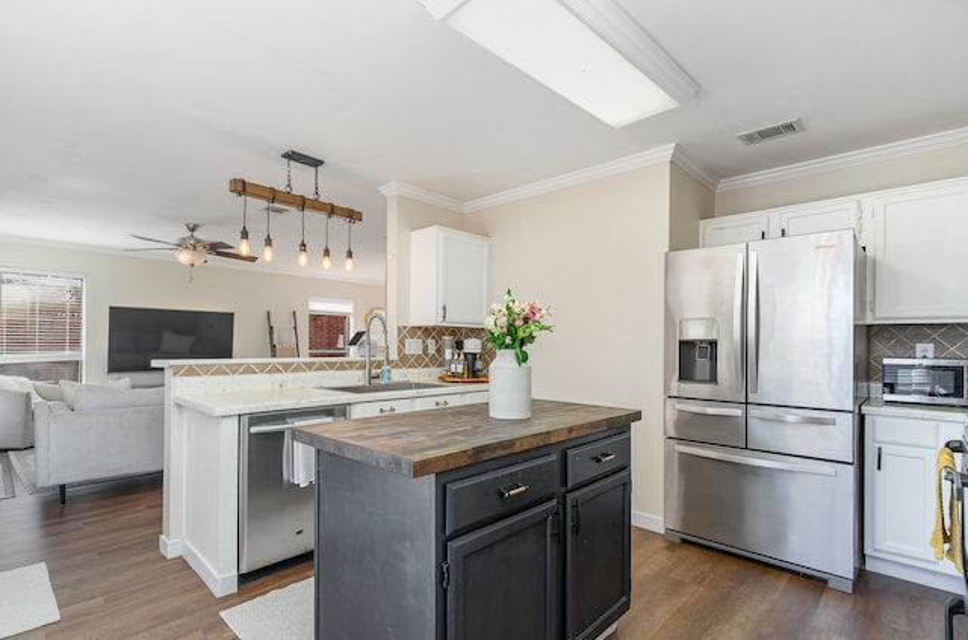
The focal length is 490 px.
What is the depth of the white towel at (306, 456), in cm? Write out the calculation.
Endpoints: (322, 416), (301, 487)
Physical span ~ 39.1 cm
Span in pixels = sqrt((322 - 301)**2 + (487 - 416)**2) = 74 px
Depth = focal length * physical span / span in pixels = 490 * 39.1 / 74 = 258.9 cm
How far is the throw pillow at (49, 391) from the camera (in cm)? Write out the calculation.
Endpoints: (34, 389), (62, 392)
Physical span ~ 34.8 cm
Span in pixels = sqrt((62 - 34)**2 + (392 - 389)**2) = 28 px
Depth = focal length * physical span / span in pixels = 490 * 34.8 / 28 = 609.0 cm
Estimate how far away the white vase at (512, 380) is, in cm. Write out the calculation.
Endpoints: (509, 349), (508, 420)
Physical span ~ 28.9 cm
Span in pixels = sqrt((509 - 508)**2 + (420 - 349)**2) = 71 px
Depth = focal length * physical span / span in pixels = 490 * 28.9 / 71 = 199.5 cm
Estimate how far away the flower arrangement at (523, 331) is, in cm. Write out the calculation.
Endpoints: (496, 302), (550, 332)
Physical span ~ 25.2 cm
Span in pixels = sqrt((550 - 496)**2 + (332 - 302)**2) = 62 px
Depth = focal length * physical span / span in pixels = 490 * 25.2 / 62 = 199.2 cm
